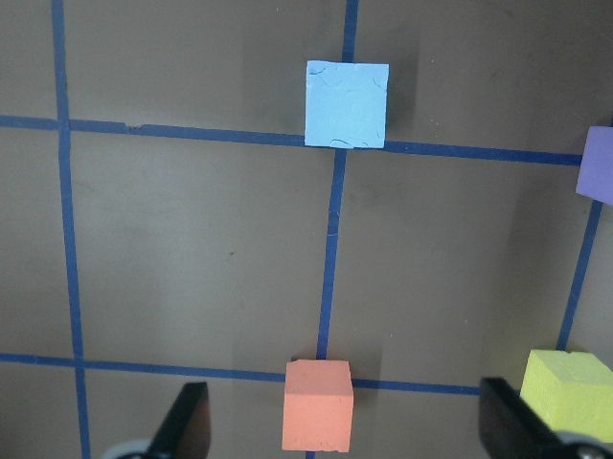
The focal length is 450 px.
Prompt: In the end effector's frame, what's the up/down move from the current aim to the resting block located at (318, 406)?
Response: Down by 12.3 centimetres.

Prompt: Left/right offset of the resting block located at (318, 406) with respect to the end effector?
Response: Left by 0.4 centimetres.

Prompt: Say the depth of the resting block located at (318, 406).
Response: Approximately 39.2 centimetres.

